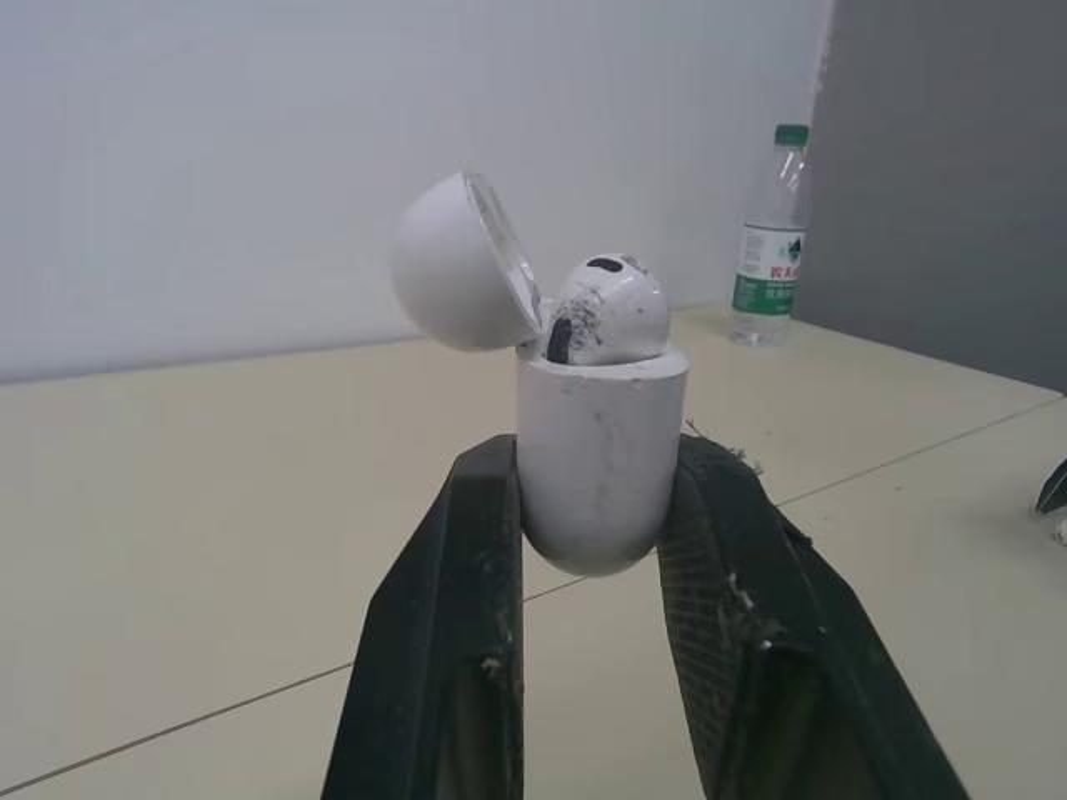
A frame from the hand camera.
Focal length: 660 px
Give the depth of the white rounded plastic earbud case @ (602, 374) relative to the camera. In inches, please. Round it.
roughly 3 in
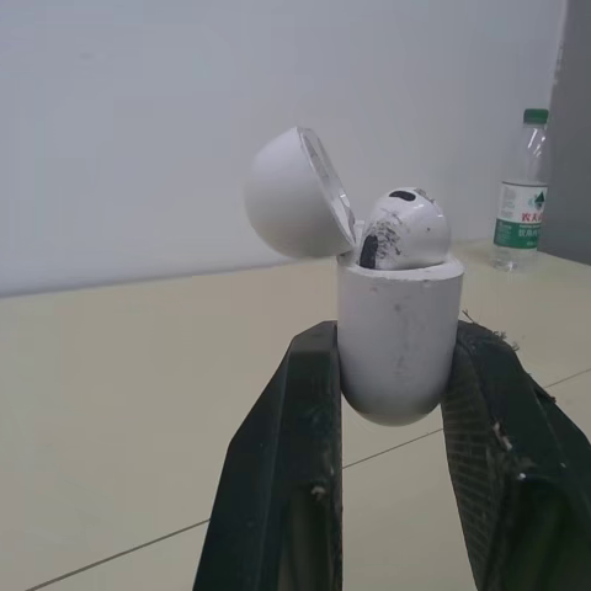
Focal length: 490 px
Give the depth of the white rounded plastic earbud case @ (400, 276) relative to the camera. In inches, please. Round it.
roughly 3 in
